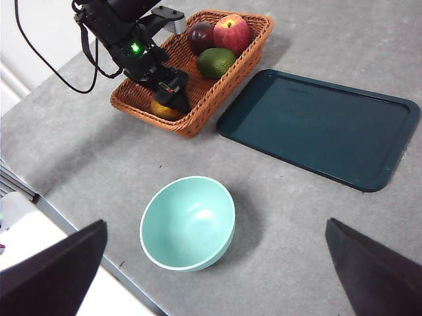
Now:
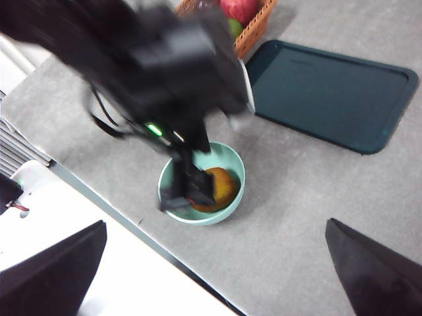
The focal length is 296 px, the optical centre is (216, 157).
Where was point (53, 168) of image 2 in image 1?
[37, 202]
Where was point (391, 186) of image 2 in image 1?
[396, 229]
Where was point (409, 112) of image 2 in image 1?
[412, 147]
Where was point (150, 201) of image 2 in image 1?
[133, 241]
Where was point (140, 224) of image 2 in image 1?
[121, 266]
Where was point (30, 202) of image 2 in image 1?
[7, 238]
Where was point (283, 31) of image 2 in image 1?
[277, 61]
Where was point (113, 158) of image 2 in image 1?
[98, 191]
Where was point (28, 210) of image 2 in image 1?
[4, 247]
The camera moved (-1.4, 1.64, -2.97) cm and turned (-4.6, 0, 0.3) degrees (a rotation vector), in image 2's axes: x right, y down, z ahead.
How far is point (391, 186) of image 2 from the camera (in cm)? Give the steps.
Match in image 1: (396, 229)
Lens distortion: small
Corrected for the turn = (396, 229) rotated by (4.6, 0, -0.3) degrees = (393, 203)
Disparity in y = 203 - 186 = 17 px
Pixels from centre = 203 - 157 = 46 px
Depth = (focal length × move down - pixels from centre × move ahead) / disparity = (296 × 1.64 - 46 × (-2.97)) / 17 = (485.44 - (-136.62)) / 17 = 622.06 / 17 = 36.6 cm
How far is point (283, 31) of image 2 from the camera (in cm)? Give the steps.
Match in image 1: (277, 61)
Lens distortion: small
Corrected for the turn = (277, 61) rotated by (4.6, 0, -0.3) degrees = (278, 34)
Disparity in x = 278 - 283 = -5 px, too small to triangulate
Depth by eye ≈ 57.4 cm
